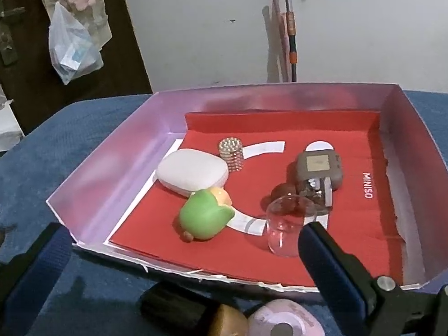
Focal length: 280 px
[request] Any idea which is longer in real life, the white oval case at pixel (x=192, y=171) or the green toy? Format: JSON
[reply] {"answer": "white oval case"}
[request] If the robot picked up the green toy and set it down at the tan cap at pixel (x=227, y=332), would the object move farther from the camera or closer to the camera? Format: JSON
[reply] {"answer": "closer"}
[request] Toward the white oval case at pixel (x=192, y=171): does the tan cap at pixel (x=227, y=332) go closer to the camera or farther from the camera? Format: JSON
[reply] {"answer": "farther"}
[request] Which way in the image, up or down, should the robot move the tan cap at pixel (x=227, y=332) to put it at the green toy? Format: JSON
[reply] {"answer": "up"}
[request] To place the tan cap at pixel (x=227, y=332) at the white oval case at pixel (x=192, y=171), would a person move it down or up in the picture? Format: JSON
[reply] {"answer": "up"}
